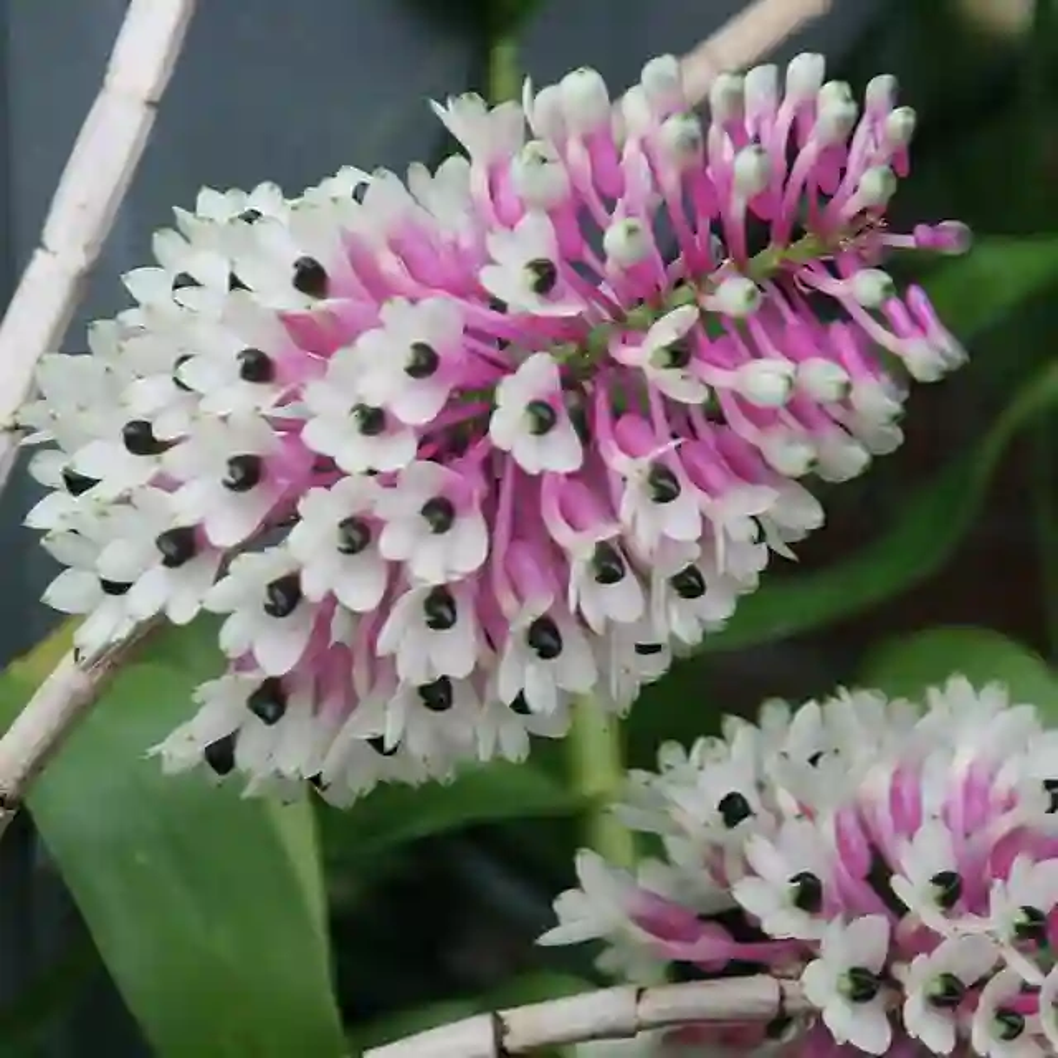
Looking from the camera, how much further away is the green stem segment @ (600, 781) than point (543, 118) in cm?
10.3

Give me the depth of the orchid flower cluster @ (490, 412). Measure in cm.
25.8

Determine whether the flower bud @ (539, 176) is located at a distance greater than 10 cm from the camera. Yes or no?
yes

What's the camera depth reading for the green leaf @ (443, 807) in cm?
35.5

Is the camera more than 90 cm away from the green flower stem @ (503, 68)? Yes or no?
no

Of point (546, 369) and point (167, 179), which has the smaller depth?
point (546, 369)

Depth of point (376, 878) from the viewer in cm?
41.0

